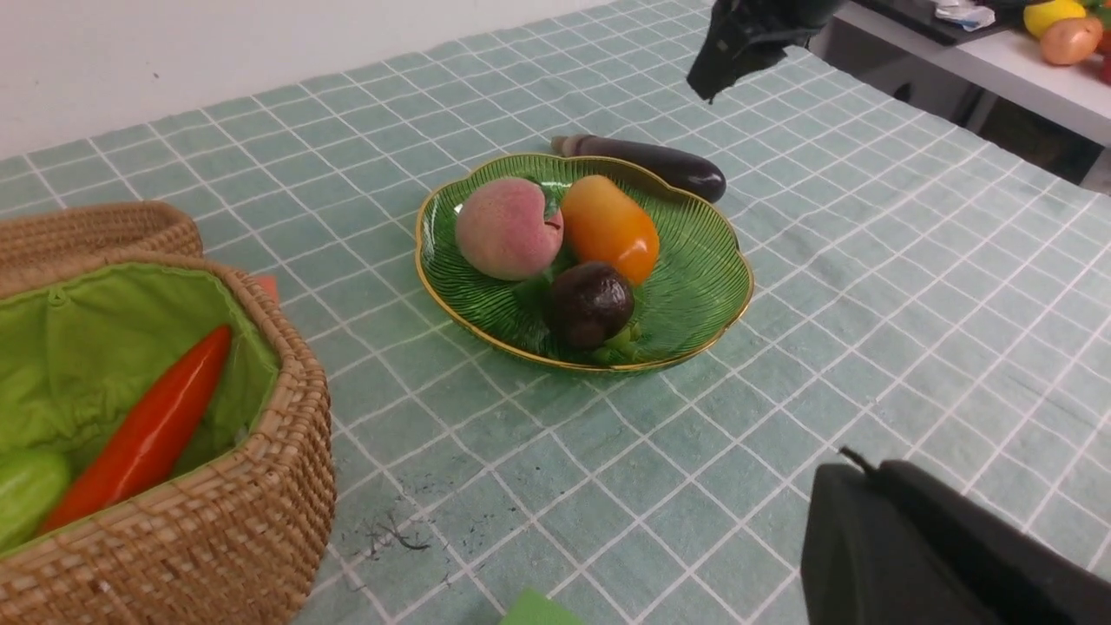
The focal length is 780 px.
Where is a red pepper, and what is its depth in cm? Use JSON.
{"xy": [128, 470], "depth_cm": 34.9}
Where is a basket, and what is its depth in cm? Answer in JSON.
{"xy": [202, 554], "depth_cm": 29.6}
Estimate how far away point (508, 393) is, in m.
0.492
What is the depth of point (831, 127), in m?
0.831
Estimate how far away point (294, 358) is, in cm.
33.7
